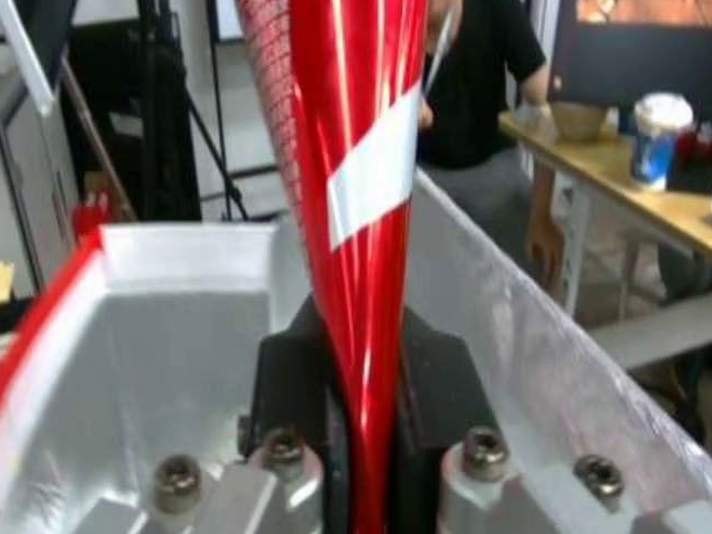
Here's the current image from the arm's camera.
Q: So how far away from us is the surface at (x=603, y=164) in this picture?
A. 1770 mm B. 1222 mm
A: B.
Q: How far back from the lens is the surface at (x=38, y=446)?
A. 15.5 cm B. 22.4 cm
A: B.
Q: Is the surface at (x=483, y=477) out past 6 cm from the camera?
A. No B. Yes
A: B.
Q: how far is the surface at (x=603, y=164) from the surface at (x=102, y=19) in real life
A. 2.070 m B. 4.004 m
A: A.
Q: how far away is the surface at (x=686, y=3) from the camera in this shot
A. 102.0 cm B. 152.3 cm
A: A.
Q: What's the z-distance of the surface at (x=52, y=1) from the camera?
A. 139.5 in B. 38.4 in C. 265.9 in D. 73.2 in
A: B.
